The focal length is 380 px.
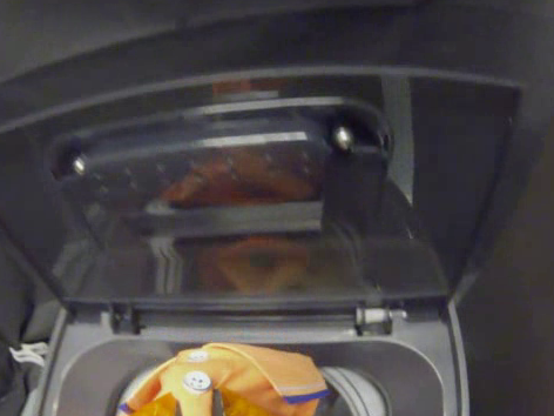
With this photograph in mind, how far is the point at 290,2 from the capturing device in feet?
1.31

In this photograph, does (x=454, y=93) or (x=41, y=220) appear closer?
(x=454, y=93)

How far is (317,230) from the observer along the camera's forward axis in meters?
0.23

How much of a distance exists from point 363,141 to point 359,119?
0.01 m

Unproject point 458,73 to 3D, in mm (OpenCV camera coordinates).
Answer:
(96, -79, 165)

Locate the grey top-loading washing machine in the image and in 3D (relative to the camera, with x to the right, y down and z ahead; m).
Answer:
(440, 403), at (0.130, 0.157, 0.224)

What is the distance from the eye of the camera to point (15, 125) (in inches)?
6.68

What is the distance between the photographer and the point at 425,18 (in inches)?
16.81

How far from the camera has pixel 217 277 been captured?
0.26 m

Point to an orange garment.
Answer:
(252, 380)

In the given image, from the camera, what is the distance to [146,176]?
0.20m

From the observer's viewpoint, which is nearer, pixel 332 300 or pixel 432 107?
pixel 432 107

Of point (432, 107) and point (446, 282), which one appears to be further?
point (446, 282)

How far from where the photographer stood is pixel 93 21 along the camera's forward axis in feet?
1.22

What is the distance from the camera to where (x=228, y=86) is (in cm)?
17.0

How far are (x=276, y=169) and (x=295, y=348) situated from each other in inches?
6.48

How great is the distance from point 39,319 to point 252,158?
3.571 ft

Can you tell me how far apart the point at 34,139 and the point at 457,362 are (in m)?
0.33

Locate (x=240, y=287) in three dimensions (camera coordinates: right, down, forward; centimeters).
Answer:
(-2.5, 6.4, 26.3)
